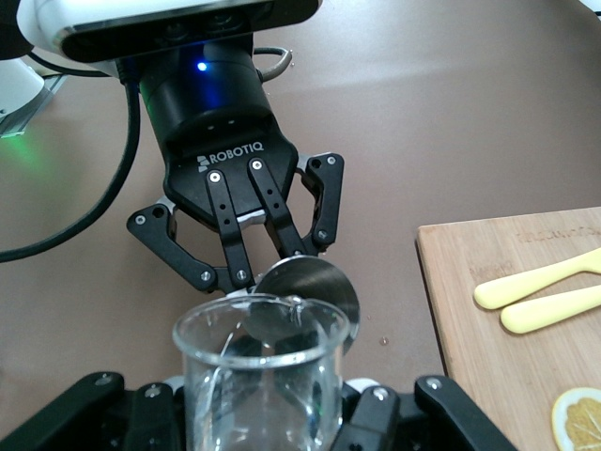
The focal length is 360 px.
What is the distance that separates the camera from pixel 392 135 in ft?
1.507

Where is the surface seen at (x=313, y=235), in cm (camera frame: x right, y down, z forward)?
(0.5, 0.4, 19.7)

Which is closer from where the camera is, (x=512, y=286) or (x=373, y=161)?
(x=512, y=286)

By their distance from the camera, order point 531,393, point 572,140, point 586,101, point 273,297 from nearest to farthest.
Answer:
point 273,297 < point 531,393 < point 572,140 < point 586,101

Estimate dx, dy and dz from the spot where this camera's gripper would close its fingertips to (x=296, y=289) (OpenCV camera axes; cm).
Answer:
(0.8, -2.9, 1.3)

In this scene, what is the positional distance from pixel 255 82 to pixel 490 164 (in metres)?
0.313

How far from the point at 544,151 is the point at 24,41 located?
1.557 feet

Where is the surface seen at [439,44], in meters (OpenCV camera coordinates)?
(0.214, -0.286, 0.564)

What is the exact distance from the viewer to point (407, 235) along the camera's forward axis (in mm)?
369

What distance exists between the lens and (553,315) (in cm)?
27.6

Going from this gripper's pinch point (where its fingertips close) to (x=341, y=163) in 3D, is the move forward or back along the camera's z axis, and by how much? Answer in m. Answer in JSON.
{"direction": "forward", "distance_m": 0.051}

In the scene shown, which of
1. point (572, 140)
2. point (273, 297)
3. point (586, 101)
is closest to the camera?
point (273, 297)

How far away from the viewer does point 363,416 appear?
0.339ft

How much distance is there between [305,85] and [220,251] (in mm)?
309

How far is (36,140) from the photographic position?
600mm

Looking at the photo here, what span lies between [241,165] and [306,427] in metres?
0.141

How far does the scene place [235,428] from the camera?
0.091 m

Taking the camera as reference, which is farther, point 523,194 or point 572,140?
point 572,140

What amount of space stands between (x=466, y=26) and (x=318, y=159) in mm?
530

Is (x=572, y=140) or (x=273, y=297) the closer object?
(x=273, y=297)

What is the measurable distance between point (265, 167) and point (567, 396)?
0.255 metres

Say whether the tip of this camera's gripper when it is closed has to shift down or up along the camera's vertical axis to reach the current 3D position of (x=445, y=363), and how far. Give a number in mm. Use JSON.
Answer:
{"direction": "down", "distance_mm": 49}

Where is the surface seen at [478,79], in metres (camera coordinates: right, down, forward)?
(0.242, -0.204, 0.498)

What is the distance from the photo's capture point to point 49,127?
2.027ft

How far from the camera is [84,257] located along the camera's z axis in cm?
42.5

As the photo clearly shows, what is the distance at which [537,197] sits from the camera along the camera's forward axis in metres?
0.369

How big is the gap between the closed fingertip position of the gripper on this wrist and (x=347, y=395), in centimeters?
5.4
